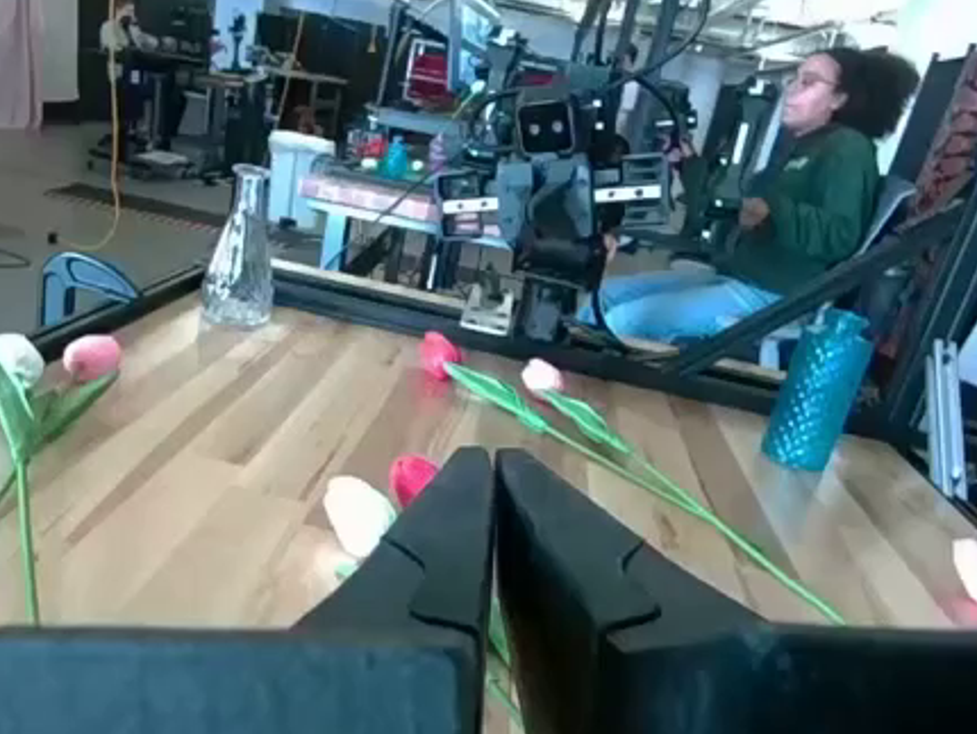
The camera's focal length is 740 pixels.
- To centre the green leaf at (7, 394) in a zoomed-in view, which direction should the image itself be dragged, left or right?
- Right
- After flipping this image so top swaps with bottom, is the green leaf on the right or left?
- Left
